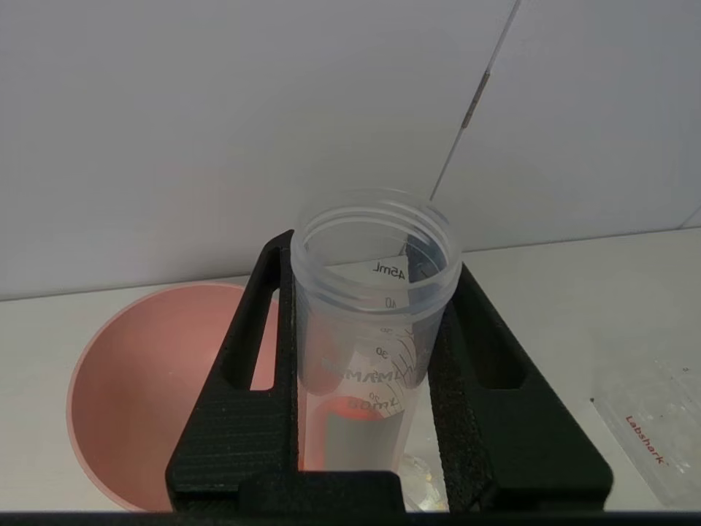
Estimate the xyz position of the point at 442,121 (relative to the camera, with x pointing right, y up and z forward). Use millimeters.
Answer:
(69, 107, 362)

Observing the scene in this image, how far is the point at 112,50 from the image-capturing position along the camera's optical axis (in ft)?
0.807

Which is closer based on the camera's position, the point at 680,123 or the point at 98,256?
the point at 98,256

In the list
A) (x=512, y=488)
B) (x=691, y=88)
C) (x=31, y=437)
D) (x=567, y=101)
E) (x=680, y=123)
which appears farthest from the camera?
(x=680, y=123)

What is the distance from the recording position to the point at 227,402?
0.244 ft

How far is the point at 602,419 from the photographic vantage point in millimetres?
405

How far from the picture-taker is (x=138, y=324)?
11.80 inches

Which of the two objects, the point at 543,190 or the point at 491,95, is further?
the point at 543,190

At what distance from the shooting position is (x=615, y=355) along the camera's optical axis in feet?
1.493

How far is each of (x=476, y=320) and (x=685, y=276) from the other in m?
0.572

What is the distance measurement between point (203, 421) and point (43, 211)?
0.306 metres

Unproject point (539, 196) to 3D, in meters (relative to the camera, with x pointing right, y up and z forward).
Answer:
(0.183, 0.065, 0.474)

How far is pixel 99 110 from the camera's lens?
26.8 centimetres

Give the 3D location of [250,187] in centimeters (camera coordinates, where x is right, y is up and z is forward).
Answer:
(-7.6, 5.7, 34.9)

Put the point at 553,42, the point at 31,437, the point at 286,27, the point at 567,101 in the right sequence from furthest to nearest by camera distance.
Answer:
the point at 567,101, the point at 553,42, the point at 31,437, the point at 286,27

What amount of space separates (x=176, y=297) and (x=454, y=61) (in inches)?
9.78

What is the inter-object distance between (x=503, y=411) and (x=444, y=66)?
29.9 centimetres

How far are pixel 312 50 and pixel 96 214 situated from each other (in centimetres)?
18.8

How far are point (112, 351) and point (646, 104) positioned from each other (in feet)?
1.534

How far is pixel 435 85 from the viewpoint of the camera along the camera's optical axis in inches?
13.19

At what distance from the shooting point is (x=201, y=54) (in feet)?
0.867

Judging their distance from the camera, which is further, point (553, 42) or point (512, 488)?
point (553, 42)

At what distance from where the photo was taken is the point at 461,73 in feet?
1.096
